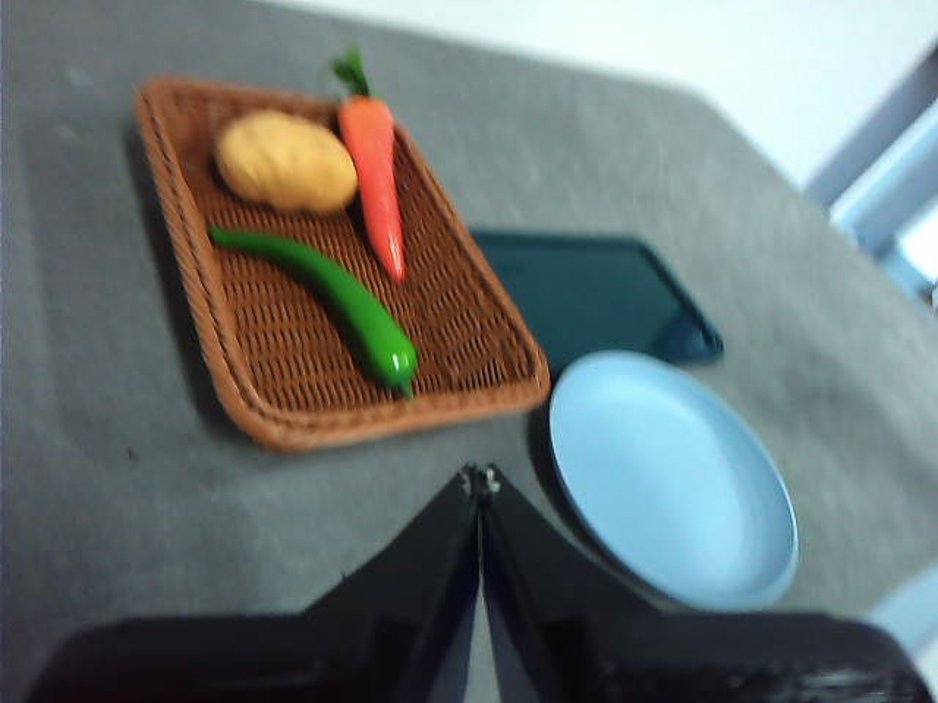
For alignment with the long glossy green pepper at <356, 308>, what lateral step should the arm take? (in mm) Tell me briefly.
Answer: Looks like 75 millimetres to the left.
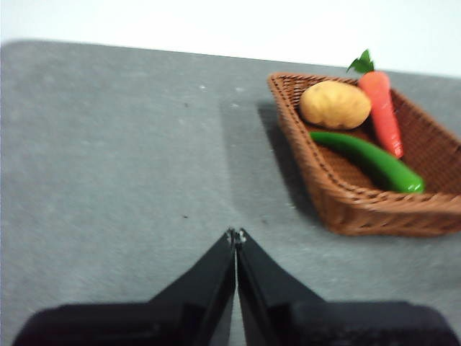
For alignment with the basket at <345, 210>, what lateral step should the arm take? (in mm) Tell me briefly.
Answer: Looks like 89 millimetres to the right.
